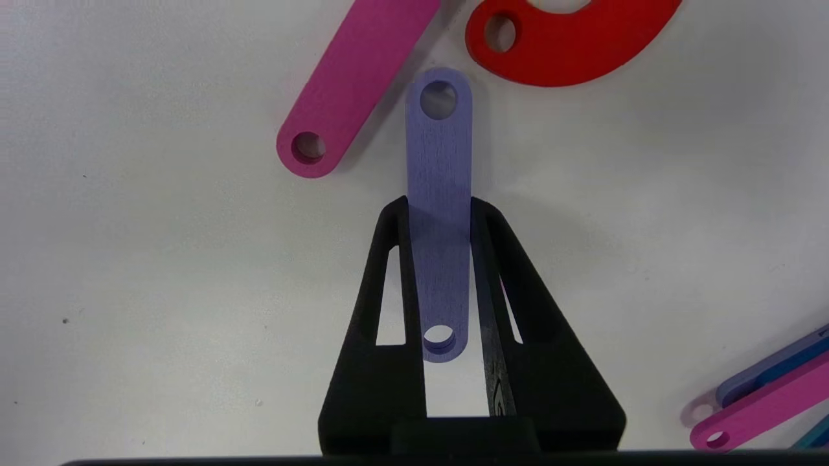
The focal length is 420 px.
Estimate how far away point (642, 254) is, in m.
0.144
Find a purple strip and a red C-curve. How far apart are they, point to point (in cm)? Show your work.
Purple strip: pixel (440, 167), depth ≈ 11.2 cm
Red C-curve: pixel (569, 45), depth ≈ 11.3 cm
Gap across the image ≈ 4.9 cm
Depth gap = 11.3 - 11.2 = 0.1 cm
Total distance = sqrt(gap across the image^2 + depth gap^2) = sqrt(4.9^2 + 0.1^2) = 4.9 cm
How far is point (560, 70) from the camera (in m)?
0.115
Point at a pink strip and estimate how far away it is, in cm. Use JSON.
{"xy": [355, 78], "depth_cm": 11.0}
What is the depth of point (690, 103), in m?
0.125
